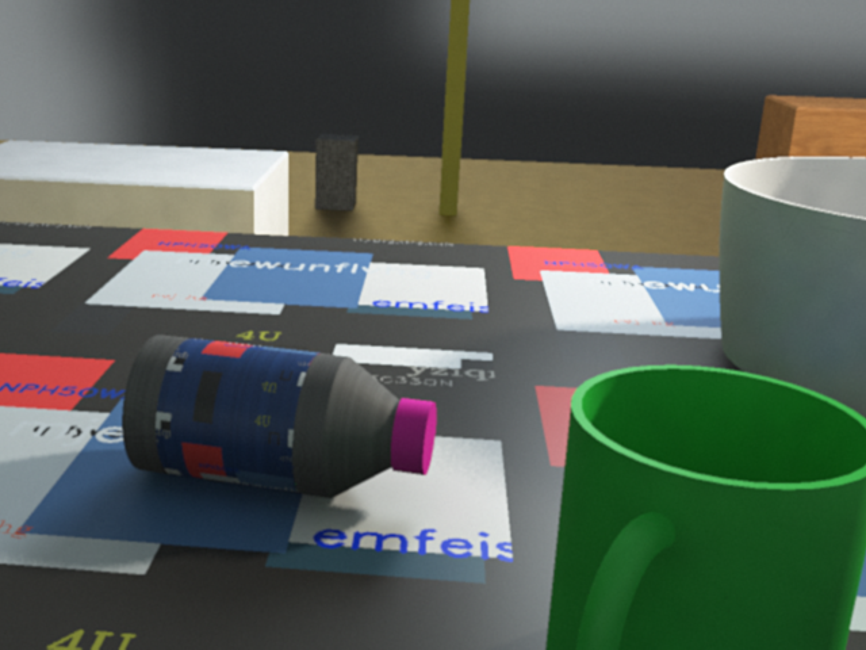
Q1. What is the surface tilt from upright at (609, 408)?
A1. 0 deg

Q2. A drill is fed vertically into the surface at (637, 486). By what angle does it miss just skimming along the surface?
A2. 0 deg

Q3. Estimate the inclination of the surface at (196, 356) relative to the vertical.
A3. 71 deg

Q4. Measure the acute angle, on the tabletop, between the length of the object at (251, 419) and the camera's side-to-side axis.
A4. 10 deg

